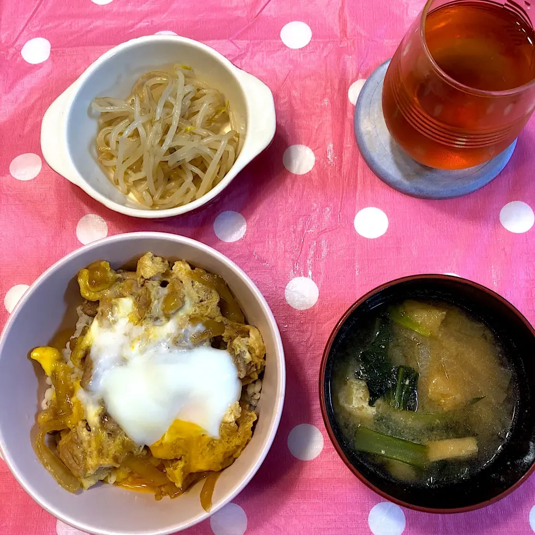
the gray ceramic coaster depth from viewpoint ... 465 mm
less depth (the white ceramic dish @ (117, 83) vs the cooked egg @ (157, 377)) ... The cooked egg
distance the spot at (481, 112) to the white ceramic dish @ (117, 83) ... 221 mm
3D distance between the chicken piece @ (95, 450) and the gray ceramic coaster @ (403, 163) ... 248 mm
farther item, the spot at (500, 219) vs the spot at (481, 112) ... The spot at (500, 219)
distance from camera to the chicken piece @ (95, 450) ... 402 mm
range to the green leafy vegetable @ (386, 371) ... 424 mm
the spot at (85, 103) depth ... 455 mm
